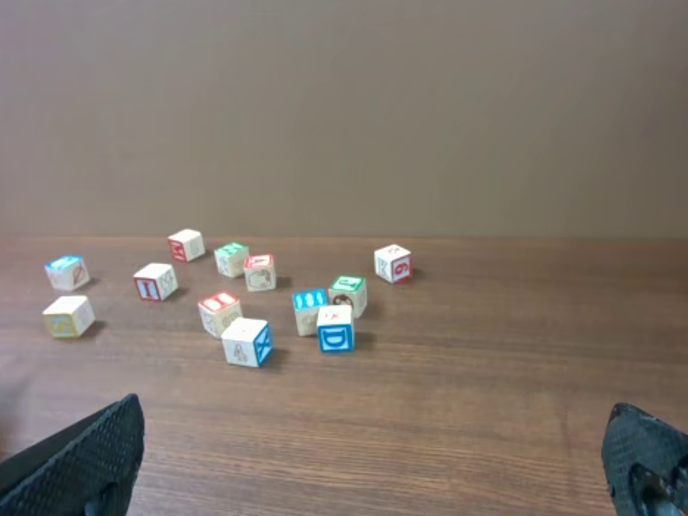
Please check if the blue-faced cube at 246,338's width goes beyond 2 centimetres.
yes
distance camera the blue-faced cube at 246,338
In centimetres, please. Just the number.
39.6
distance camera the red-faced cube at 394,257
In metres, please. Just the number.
0.512
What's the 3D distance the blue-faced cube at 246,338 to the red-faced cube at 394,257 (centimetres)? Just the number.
18.4
